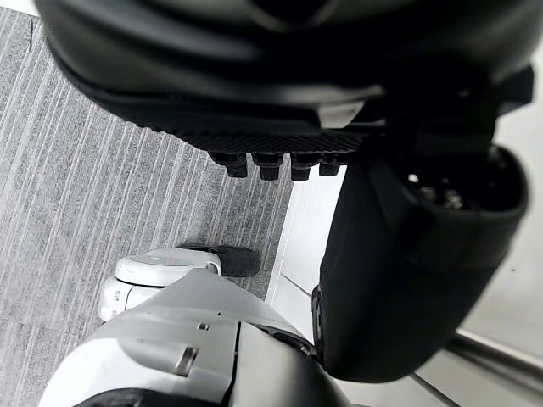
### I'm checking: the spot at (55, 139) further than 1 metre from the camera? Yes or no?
no

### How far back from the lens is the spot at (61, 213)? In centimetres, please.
roughly 52.8 centimetres

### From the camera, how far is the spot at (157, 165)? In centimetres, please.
roughly 56.4 centimetres

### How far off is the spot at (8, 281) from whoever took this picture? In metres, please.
roughly 0.507 metres

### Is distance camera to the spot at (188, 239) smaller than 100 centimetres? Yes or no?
yes

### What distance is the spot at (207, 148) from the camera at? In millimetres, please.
roughly 78 millimetres

